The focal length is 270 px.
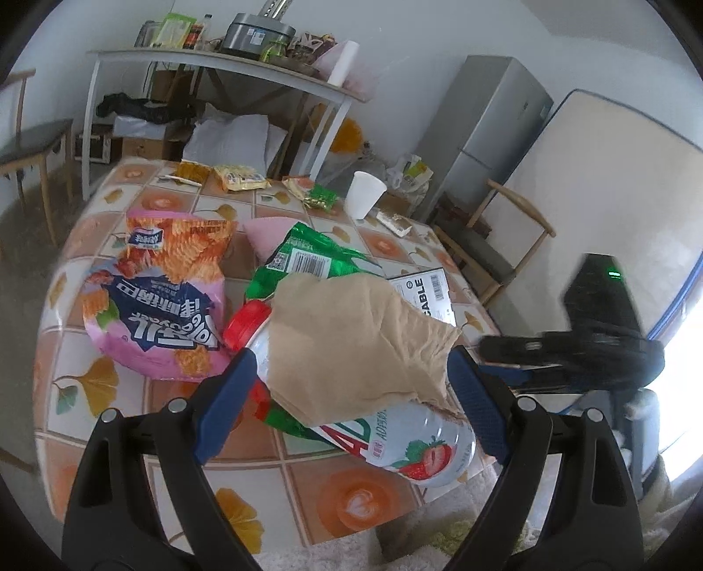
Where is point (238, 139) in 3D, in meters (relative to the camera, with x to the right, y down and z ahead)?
(-0.621, -0.759, 1.219)

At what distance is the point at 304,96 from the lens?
147.8 cm

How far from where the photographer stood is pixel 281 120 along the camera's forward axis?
1.509 metres

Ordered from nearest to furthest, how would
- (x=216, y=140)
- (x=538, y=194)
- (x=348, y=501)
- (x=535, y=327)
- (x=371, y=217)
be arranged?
(x=348, y=501), (x=371, y=217), (x=216, y=140), (x=535, y=327), (x=538, y=194)

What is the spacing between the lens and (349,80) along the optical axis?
0.768 metres

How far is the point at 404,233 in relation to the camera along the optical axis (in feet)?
1.919

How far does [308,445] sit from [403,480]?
0.285ft

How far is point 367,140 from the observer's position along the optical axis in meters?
2.090

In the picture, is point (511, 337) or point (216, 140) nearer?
point (511, 337)

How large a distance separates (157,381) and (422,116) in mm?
2503

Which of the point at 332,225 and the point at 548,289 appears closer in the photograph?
the point at 332,225

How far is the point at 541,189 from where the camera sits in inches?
55.42

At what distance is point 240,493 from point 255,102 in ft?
6.494

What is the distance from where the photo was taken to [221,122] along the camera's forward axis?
3.669 ft

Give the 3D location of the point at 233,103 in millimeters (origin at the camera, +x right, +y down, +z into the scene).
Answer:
(-827, -1208, 1429)

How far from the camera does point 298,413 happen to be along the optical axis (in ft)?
0.440

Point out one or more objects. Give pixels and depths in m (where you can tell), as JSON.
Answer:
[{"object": "white cable box", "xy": [428, 291]}, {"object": "table", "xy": [246, 496], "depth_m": 0.124}, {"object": "green wrapper", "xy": [307, 259], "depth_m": 0.247}, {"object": "red cap", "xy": [246, 324], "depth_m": 0.162}, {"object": "crumpled brown paper bag", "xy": [360, 346]}]

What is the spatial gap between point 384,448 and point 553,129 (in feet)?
7.384
